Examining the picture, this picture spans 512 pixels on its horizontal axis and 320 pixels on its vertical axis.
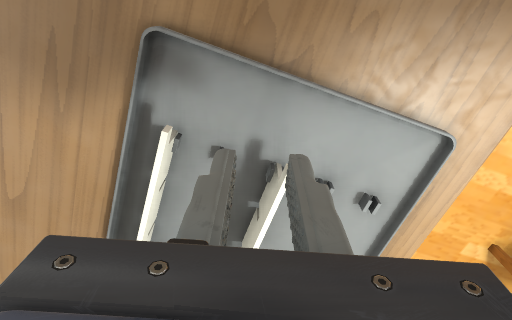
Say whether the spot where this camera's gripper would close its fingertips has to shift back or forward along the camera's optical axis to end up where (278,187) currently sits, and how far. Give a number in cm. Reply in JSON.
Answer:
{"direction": "forward", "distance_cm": 8.9}

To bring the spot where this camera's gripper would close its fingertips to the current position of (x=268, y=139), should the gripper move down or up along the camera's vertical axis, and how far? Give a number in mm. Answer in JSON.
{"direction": "up", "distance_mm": 23}

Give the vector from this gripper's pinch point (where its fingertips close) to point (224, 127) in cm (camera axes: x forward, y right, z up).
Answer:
(11.3, -3.1, 3.4)

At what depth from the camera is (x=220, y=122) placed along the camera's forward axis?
0.902ft

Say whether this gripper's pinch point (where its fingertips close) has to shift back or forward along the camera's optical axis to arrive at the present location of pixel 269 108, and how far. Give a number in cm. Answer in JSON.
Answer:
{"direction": "forward", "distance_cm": 10.5}

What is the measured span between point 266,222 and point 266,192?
0.123 ft

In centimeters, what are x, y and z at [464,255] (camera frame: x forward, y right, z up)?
(136.6, 92.8, -42.5)

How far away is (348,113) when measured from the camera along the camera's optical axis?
270 millimetres

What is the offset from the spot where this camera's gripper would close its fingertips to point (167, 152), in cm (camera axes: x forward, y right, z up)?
(9.0, -7.6, 1.0)

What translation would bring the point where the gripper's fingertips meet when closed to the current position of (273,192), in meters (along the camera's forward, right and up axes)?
(0.100, 0.012, -0.024)

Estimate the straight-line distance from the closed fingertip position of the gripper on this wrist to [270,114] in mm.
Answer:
117

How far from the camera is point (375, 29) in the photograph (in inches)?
9.59

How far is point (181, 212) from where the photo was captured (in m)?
0.32

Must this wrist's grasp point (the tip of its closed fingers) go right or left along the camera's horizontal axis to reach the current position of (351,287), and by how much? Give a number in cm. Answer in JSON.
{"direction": "right", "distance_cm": 1.8}

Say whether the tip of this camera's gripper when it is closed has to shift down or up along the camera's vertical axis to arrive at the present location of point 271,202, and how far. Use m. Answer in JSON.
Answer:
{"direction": "down", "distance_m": 0.032}

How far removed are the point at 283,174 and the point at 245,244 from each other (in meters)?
0.10

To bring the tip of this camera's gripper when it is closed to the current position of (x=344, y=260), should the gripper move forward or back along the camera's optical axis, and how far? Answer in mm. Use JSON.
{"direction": "back", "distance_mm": 89}

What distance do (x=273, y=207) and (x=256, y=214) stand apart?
0.06 meters

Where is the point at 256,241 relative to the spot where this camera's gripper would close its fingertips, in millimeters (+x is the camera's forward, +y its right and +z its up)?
(107, -2, -68)

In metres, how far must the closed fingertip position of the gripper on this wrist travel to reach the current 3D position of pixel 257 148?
0.12
